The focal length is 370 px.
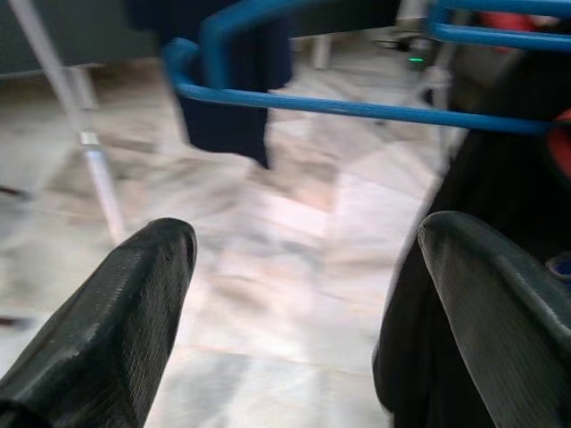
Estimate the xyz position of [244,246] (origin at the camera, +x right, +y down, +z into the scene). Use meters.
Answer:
(-0.126, 0.090, 1.000)

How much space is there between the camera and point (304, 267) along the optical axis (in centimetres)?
97.1

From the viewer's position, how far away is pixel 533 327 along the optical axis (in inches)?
2.37

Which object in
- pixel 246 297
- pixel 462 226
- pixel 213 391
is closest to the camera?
pixel 462 226

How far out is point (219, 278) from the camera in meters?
0.925

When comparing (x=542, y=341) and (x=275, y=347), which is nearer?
(x=542, y=341)

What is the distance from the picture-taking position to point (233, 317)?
864 millimetres

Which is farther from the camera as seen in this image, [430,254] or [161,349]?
[430,254]

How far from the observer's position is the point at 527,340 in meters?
0.061

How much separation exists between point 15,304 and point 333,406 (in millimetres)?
769

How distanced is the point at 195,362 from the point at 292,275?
317 millimetres

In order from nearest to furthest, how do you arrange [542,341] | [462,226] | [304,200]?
[542,341] < [462,226] < [304,200]

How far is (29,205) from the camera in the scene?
1.037 meters

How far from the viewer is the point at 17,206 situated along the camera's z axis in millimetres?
1031

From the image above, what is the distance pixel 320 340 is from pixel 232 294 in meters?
0.244

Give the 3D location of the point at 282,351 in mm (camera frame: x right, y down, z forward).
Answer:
(-16, 317, 823)

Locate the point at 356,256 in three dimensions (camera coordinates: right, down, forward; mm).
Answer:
(190, 119, 1012)

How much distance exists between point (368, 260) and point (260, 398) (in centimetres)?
45.9

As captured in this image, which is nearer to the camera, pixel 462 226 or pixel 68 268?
pixel 462 226

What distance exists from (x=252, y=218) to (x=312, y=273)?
25.2 centimetres

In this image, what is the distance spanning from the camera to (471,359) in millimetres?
77

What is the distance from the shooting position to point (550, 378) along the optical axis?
0.192 ft

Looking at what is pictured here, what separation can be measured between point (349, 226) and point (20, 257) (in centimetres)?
89.6
